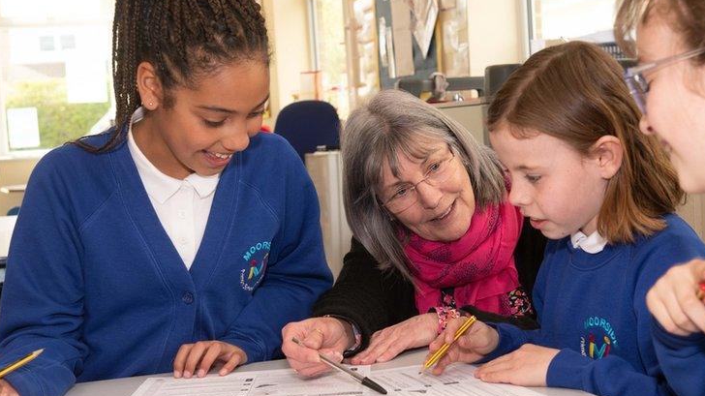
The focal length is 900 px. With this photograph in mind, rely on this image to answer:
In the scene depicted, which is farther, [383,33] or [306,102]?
[383,33]

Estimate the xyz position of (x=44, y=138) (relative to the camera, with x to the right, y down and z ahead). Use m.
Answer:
(-2.98, -0.57, 8.85)

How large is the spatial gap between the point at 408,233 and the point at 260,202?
40 centimetres

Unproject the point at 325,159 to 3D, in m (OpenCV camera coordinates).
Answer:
(-0.12, -0.17, 3.96)

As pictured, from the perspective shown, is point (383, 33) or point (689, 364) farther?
point (383, 33)

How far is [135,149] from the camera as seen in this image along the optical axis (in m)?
1.61

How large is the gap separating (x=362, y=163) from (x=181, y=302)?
1.60 ft

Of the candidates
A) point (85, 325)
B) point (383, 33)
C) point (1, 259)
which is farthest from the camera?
point (383, 33)

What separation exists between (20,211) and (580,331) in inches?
37.6

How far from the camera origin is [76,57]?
8.87 m

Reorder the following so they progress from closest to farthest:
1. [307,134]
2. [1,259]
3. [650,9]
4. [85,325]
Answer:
[650,9] → [85,325] → [1,259] → [307,134]

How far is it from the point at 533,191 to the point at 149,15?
27.8 inches

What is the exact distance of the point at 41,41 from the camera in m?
8.81

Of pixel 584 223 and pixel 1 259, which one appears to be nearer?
pixel 584 223

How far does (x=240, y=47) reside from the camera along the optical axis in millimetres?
1508

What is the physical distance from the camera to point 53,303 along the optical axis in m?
1.51

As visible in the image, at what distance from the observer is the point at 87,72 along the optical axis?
8898mm

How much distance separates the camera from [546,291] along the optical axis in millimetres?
1587

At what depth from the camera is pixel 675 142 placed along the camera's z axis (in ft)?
3.16

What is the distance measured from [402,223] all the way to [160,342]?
0.57 meters

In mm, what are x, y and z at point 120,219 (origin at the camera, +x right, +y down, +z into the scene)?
(-394, 36, 1555)

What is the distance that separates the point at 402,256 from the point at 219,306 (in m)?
0.44

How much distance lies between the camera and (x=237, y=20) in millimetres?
1529
